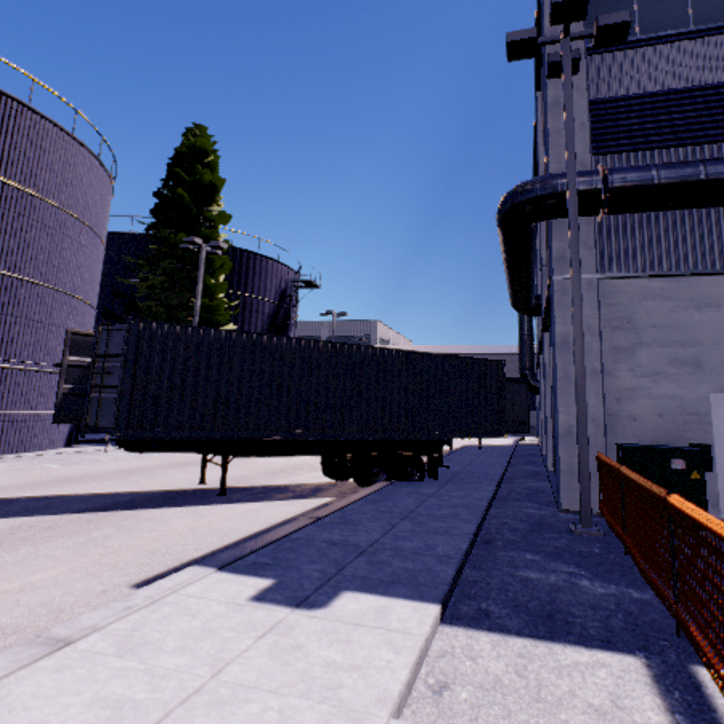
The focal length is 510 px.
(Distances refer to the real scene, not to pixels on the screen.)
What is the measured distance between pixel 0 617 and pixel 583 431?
8690 mm

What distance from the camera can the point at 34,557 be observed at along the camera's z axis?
717cm

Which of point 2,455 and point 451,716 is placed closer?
point 451,716

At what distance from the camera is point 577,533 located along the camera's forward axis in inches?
364

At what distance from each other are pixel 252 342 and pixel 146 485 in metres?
4.80

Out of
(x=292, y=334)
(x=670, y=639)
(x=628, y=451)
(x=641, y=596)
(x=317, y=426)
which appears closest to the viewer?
(x=670, y=639)

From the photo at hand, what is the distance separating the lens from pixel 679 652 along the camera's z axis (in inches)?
188

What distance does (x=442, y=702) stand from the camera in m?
3.86

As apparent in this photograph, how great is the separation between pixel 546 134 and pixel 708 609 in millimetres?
10904

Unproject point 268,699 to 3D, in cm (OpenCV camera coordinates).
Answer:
(-59, 212, 353)

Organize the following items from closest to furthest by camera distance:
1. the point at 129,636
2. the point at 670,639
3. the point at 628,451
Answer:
1. the point at 129,636
2. the point at 670,639
3. the point at 628,451

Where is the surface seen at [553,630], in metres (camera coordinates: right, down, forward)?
(1.80, 2.49, 5.15)

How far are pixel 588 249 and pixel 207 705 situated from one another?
36.4 feet

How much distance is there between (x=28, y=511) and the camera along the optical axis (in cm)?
997

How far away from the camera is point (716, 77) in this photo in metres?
11.1

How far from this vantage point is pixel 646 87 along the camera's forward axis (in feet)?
37.7

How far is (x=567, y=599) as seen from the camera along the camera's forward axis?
5.99 m

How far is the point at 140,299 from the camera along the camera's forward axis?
3106 centimetres

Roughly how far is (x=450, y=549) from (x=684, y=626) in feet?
9.93

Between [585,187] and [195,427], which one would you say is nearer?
[585,187]

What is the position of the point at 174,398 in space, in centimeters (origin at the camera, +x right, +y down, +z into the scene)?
(-400, 71, 1108)

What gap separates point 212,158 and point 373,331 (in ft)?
164
